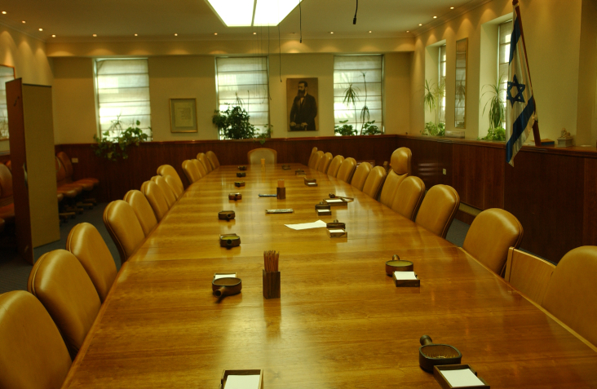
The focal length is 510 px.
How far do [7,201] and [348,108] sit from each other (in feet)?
20.8

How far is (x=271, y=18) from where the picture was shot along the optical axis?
307 inches

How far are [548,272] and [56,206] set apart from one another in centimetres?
553

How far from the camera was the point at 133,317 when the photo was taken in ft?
5.25

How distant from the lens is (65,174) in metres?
9.02

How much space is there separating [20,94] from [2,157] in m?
2.66

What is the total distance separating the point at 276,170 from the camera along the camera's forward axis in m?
6.95

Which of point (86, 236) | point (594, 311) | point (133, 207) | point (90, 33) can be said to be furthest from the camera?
point (90, 33)

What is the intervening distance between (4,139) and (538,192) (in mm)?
7240

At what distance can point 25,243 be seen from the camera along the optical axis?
5305 mm

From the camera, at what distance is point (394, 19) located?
8297 millimetres

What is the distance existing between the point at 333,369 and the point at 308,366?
2.5 inches

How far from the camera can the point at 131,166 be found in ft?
31.2

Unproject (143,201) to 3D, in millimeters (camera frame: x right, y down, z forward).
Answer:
(-1011, 42, 3334)

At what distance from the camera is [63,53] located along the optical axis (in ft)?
30.7

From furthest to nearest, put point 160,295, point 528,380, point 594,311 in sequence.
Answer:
point 160,295 > point 594,311 > point 528,380

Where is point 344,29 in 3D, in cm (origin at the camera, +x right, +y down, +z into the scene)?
(84, -300, 932)

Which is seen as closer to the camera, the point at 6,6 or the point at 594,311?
the point at 594,311

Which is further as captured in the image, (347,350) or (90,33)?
(90,33)

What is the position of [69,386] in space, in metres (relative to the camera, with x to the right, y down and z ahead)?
(-0.53, 0.44, 1.19)

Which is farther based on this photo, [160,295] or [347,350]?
[160,295]

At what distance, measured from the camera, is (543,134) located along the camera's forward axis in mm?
5832

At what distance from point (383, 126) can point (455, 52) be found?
273 centimetres
